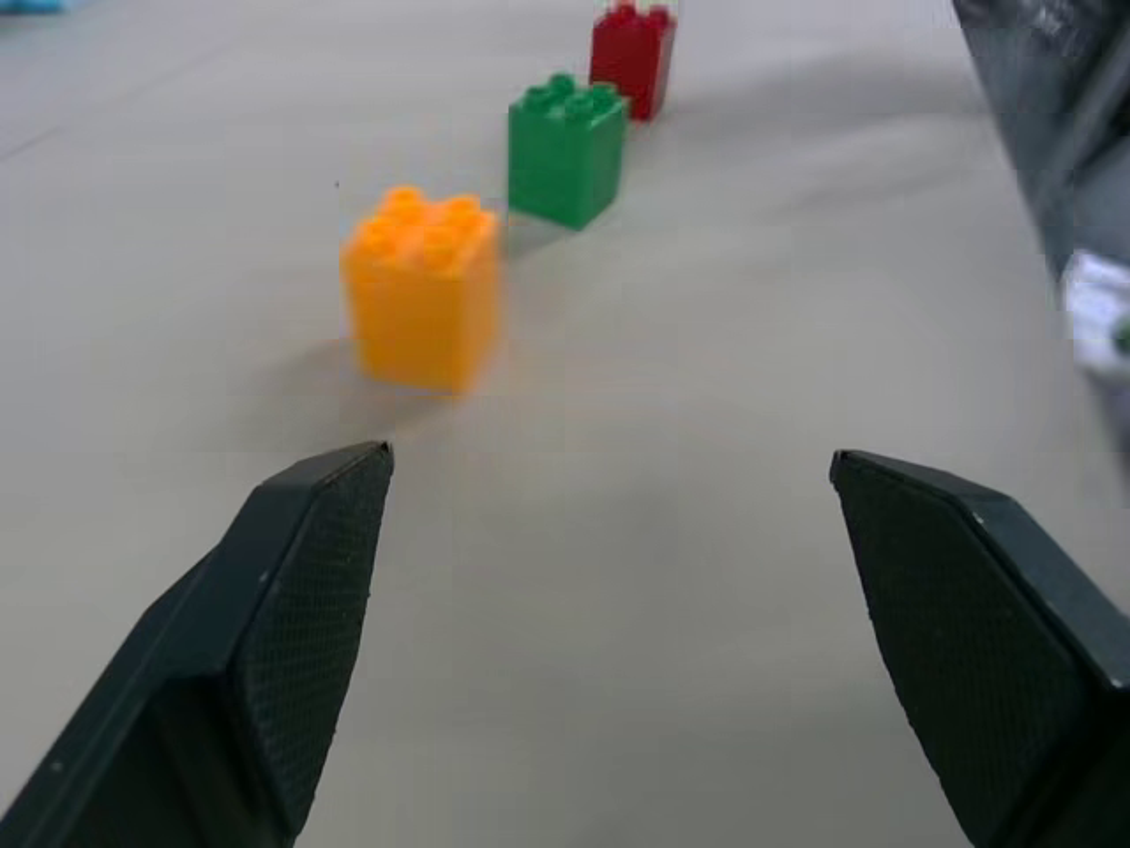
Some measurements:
To set a cup at the far right of the pair in the image, next to which object should it go, the orange-yellow cube at (417, 260) or the red cube at (632, 39)?
[A] the orange-yellow cube [B] the red cube
Answer: B
Suppose someone stood far beyond both objects, looking straight back toward the camera. Which would be farther from them, the orange-yellow cube at (417, 260) or the red cube at (632, 39)?
[A] the red cube [B] the orange-yellow cube
Answer: B
If the only one of the orange-yellow cube at (417, 260) and the red cube at (632, 39) left unmoved is the one nearest the lens, is the red cube at (632, 39) left unmoved?
[A] yes [B] no
Answer: B
Someone behind the camera has a finger on the orange-yellow cube at (417, 260). Should I tell them to slide it left or right to reach the red cube at (632, 39)?
[A] right [B] left
Answer: A
